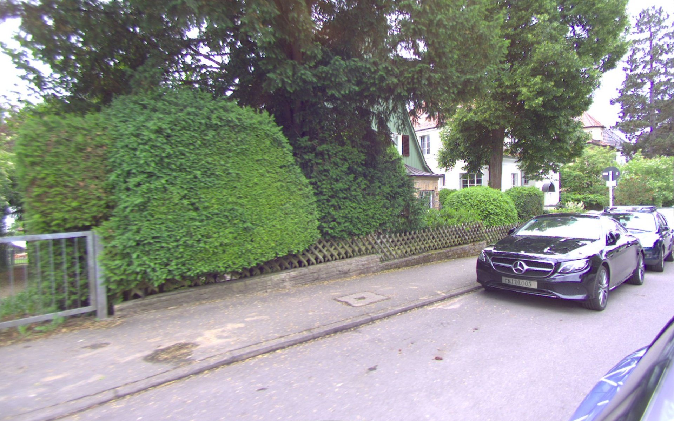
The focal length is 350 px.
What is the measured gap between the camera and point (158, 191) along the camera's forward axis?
15.2 feet

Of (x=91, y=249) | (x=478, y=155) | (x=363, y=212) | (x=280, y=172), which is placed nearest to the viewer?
(x=91, y=249)

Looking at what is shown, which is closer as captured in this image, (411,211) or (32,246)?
(32,246)

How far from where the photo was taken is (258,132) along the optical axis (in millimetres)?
5431

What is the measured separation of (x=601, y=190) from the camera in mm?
32563

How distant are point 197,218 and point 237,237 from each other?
678 mm

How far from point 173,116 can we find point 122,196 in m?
1.20

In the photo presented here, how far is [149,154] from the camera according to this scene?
454 cm

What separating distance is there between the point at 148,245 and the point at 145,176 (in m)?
0.86

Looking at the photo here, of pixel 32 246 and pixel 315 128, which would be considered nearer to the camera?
pixel 32 246

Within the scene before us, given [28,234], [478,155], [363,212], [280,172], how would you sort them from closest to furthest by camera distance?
[28,234], [280,172], [363,212], [478,155]

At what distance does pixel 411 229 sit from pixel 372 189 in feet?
7.50

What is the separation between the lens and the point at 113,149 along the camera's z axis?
179 inches

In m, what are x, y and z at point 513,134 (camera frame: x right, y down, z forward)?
(11.04, -4.24, 21.23)

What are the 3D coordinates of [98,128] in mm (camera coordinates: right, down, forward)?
(-3059, -987, 4562)

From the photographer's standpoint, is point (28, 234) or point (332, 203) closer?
point (28, 234)

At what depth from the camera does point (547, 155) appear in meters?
19.1

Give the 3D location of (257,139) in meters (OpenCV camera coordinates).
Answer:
(-1.18, -1.01, 5.48)

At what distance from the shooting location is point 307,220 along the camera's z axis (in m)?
6.25

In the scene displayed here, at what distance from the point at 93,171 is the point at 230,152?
5.76ft

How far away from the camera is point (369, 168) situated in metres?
7.82

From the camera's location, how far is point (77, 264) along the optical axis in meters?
4.92

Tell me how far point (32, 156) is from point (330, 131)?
203 inches
